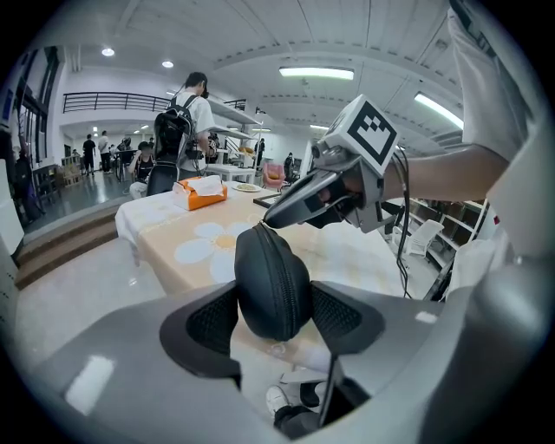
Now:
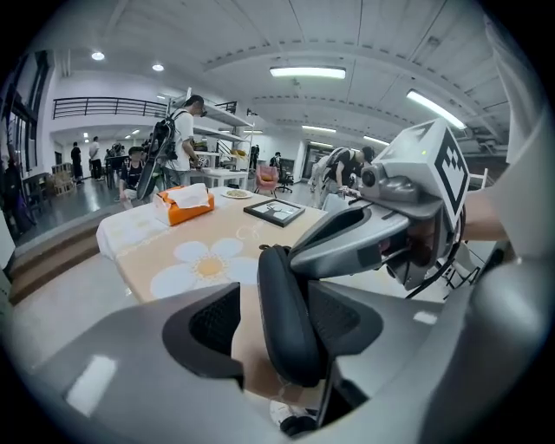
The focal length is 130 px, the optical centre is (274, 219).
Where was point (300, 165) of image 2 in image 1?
[307, 164]
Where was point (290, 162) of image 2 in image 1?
[298, 161]
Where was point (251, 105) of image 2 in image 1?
[260, 103]
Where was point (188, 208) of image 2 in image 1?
[205, 196]
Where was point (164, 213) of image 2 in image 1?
[184, 199]
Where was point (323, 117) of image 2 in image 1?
[331, 117]
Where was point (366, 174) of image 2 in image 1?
moved
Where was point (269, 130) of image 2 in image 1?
[277, 129]
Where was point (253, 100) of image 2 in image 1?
[262, 98]
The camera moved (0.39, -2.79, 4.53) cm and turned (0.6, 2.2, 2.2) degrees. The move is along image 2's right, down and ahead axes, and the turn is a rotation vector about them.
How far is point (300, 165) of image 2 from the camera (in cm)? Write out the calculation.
Match in image 1: (307, 164)
Lens distortion: small
Corrected for the turn = (307, 164) rotated by (-0.6, -2.2, -2.2) degrees = (300, 165)
Shift in x = 300 - 300 = 0 px, too small to triangulate
Estimated depth ~ 494.7 cm
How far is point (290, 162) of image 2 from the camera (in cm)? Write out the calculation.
Match in image 1: (298, 161)
Lens distortion: small
Corrected for the turn = (298, 161) rotated by (-0.6, -2.2, -2.2) degrees = (291, 162)
Shift in x = 291 - 290 = 1 px, too small to triangulate
Estimated depth ~ 490.8 cm
